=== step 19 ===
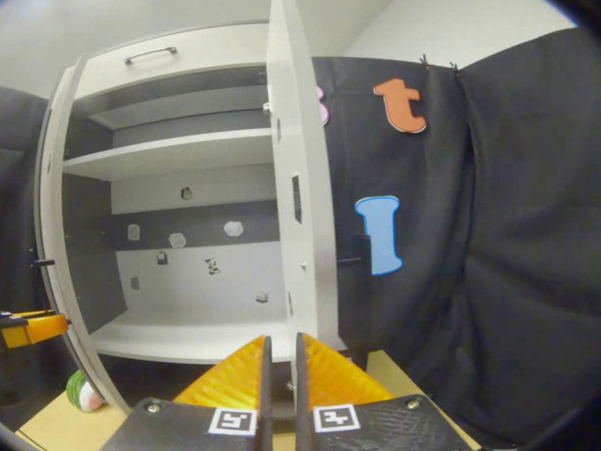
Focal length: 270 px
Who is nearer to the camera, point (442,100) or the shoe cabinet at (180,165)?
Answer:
The shoe cabinet at (180,165).
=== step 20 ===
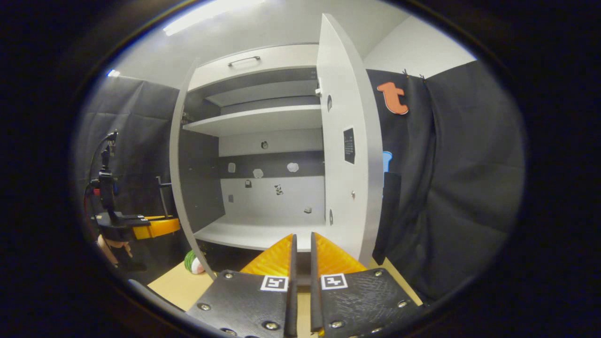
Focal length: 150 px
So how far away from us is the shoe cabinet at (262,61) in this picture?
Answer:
29.5 cm.
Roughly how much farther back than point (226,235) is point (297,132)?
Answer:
14.8 cm.
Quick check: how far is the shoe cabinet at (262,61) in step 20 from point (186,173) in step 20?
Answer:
41.8 cm.
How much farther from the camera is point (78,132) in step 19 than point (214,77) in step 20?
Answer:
5.0 cm.
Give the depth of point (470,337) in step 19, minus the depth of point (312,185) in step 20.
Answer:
32.3 cm.
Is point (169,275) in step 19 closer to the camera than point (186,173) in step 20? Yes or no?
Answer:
No.
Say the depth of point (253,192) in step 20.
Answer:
53.6 cm.
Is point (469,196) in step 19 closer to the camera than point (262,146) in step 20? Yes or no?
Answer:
No.
